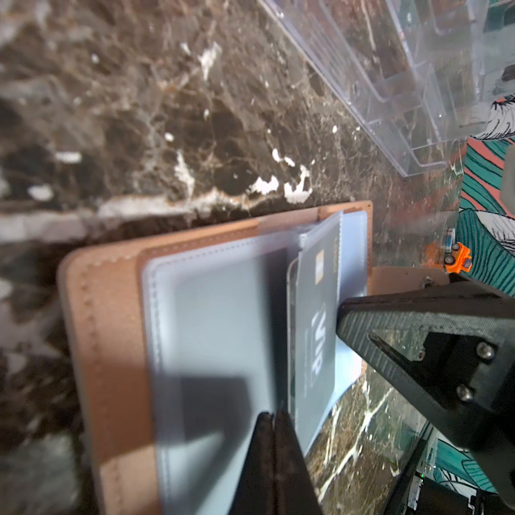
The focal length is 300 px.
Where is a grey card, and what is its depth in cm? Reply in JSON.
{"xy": [314, 301], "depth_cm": 11.6}
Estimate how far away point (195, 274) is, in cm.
7.5
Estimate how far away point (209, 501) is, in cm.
9.0
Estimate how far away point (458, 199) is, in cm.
54.5
